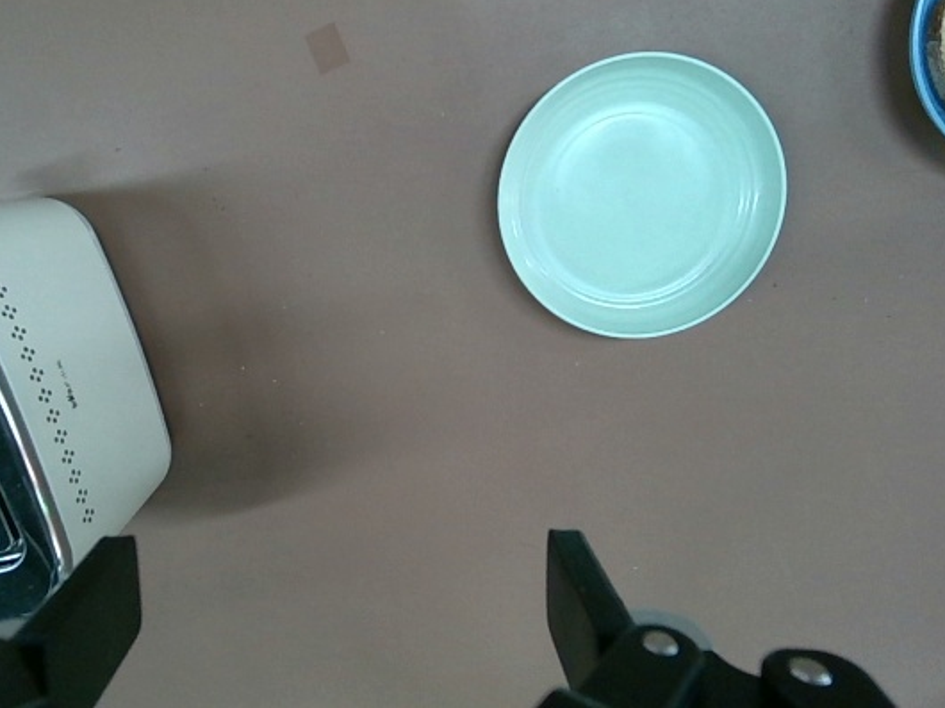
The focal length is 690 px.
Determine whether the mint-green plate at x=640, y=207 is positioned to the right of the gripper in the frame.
yes
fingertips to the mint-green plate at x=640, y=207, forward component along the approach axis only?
Estimated 13.6in.
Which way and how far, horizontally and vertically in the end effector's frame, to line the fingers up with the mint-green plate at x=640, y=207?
Go 7.5in to the right and 3.6in up.
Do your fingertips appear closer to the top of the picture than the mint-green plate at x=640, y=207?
No.
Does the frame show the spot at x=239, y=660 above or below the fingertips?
The spot at x=239, y=660 appears below the fingertips in the frame.
